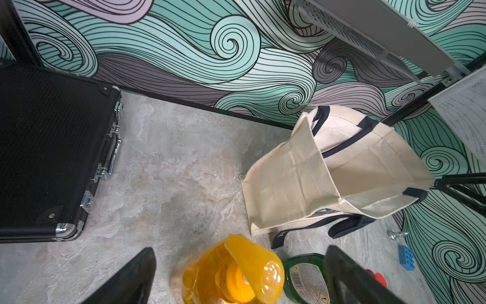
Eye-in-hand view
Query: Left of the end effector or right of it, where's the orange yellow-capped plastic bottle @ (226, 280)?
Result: left
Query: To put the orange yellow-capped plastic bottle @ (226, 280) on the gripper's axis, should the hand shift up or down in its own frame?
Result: down
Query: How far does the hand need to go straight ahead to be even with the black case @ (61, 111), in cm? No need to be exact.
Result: ~25 cm
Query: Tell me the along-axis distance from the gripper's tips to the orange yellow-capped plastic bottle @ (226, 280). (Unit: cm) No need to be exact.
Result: ~3 cm
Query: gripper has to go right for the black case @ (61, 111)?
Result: nope
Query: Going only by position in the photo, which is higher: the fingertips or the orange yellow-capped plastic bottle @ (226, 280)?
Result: the fingertips
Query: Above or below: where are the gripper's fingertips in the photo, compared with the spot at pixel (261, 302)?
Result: above
